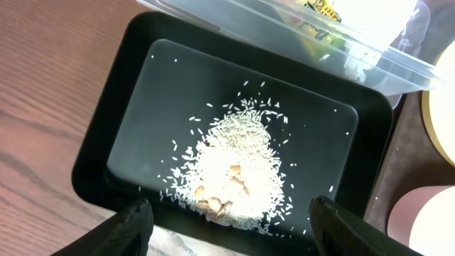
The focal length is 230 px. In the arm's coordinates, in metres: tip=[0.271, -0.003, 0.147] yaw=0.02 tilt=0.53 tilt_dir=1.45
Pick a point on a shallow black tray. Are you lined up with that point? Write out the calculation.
Shallow black tray: pixel (342, 166)
Spot straight below the gripper: (216, 169)
Gap right in the picture ≈ 0.140 m
Gap up in the picture ≈ 0.004 m
Picture right, in the arm's axes = (cos(yaw), sin(yaw)) = (cos(0.02), sin(0.02)) = (1.000, 0.020)
Picture up, in the arm's axes = (-sin(yaw), cos(yaw)) = (-0.020, 1.000)
Move = gap right × picture right + gap up × picture up = 0.140 × (1.000, 0.020) + 0.004 × (-0.020, 1.000) = (0.140, 0.007) m
Target = tip + move = (0.271, -0.003) + (0.140, 0.007) = (0.411, 0.004) m
Distance to move = √(0.140² + 0.007²) = 0.140 m
Lined up (within 0.02 m)? 0.140 ≥ 0.02, so no
